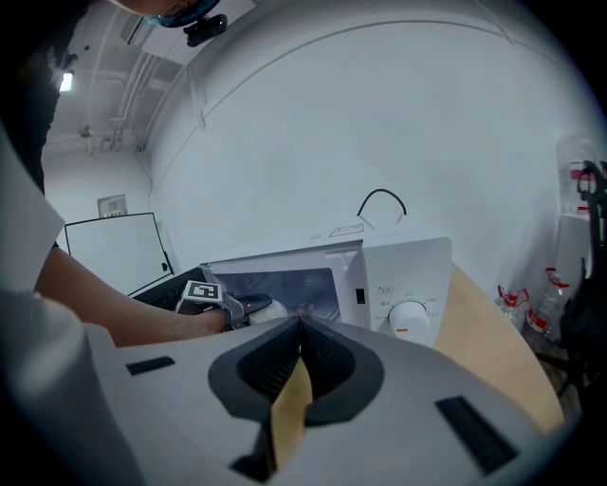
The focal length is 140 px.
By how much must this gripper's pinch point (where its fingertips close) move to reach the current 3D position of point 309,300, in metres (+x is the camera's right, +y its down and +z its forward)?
(0.025, 0.113, 0.298)

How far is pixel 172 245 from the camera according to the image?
1559 mm

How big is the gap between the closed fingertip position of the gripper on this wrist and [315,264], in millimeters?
77

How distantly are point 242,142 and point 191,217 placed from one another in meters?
0.900

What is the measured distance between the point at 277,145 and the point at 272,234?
0.504 meters

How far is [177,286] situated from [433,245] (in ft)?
1.280

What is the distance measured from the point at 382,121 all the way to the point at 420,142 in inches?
7.36

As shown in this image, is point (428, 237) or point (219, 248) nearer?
point (428, 237)

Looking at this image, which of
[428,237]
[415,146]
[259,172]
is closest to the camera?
[428,237]

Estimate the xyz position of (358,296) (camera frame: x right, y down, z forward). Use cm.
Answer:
(6.8, 6.4, 16.3)

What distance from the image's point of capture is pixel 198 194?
3.370 ft

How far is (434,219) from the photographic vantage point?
500mm

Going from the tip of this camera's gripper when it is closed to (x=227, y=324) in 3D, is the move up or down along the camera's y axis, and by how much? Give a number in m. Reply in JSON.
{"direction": "down", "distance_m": 0.075}

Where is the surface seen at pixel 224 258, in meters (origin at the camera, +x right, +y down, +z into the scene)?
(-0.154, 0.029, 0.258)

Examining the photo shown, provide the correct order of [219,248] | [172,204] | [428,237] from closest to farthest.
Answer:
[428,237]
[219,248]
[172,204]

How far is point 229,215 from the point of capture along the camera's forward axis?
0.944m

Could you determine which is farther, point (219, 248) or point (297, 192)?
point (219, 248)

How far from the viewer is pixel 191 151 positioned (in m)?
0.944

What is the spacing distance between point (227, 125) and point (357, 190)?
964mm

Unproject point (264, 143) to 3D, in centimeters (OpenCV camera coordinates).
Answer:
(-22.1, -56.3, 69.6)

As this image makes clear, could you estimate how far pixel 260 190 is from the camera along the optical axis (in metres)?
0.788

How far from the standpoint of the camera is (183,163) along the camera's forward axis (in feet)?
3.365

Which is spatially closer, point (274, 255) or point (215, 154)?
point (274, 255)

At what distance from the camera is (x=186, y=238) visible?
1.312 metres

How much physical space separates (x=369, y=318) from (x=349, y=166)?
2.072 feet

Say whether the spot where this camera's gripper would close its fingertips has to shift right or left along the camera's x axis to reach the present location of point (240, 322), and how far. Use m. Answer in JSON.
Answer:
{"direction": "left", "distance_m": 0.099}

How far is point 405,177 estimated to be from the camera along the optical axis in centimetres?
50.6
